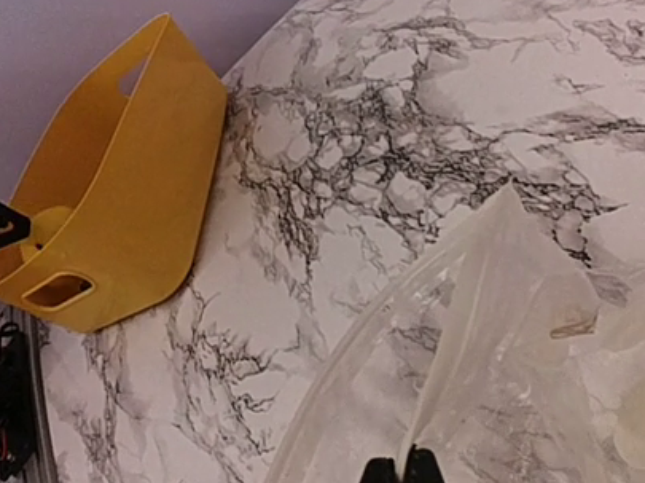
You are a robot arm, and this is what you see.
<question>Looking at this photo, what's the depth of the spot at pixel (467,8)?</question>
<answer>I'd say 42 cm.</answer>
<question>Estimate the true distance between the spot at pixel (467,8) and the spot at pixel (166,416).</question>
<answer>Close to 40 cm.</answer>
<question>How much farther from the camera is the spot at pixel (500,139) than the spot at pixel (598,359)?</question>
<answer>It's 10 cm deeper.</answer>
<question>What's the distance to the spot at pixel (324,376) from the camera position?</question>
<answer>The spot at pixel (324,376) sits about 30 cm away.</answer>
<question>So how far away from us is the spot at pixel (266,212) in this picture?</question>
<answer>43 cm, roughly.</answer>
<question>How far off is the spot at pixel (166,416) from whoever took this picture?</question>
<answer>Estimated at 37 cm.</answer>
<question>How much distance separates the camera from the spot at pixel (198,128)?</question>
<answer>Maybe 49 cm.</answer>
<question>Can you measure the spot at pixel (598,359) to the spot at pixel (198,128)?</question>
<answer>Straight line: 40 cm.</answer>
